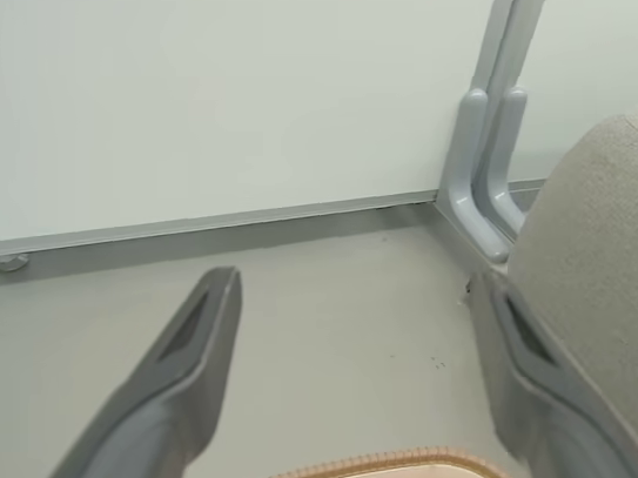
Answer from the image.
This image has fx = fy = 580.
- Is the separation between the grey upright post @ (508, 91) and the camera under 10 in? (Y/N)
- N
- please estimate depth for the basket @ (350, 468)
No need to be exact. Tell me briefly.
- Seen from the camera, the basket @ (350, 468) lies at a depth of 16 in.
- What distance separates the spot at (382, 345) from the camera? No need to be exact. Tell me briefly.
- The distance between the lens and the spot at (382, 345) is 27 in.
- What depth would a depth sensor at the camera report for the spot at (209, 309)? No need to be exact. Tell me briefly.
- Measured from the camera, the spot at (209, 309) is 4 in away.
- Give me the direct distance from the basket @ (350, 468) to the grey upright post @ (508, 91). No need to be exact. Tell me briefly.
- The real-world distance between the basket @ (350, 468) and the grey upright post @ (508, 91) is approximately 23 in.
